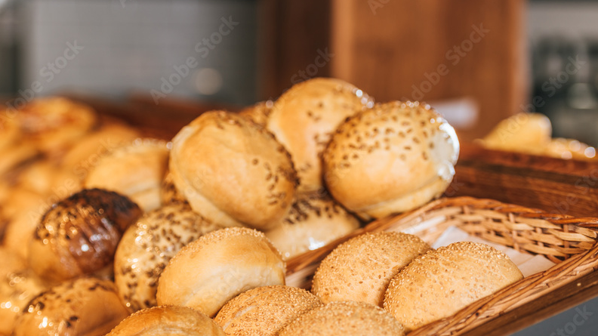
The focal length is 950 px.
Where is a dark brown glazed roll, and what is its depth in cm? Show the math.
Location: (81, 234)
Edges: (32, 269), (129, 199)
Size in the image = sqrt((129 - 32)**2 + (269 - 199)**2) = 120 px
Actual size ~ 10.1 cm
Depth = focal length * actual size / size in the image = 950 * 10.1 / 120 = 80.0 cm
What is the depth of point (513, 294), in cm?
61.1
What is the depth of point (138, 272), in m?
0.754
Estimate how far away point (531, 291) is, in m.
0.612
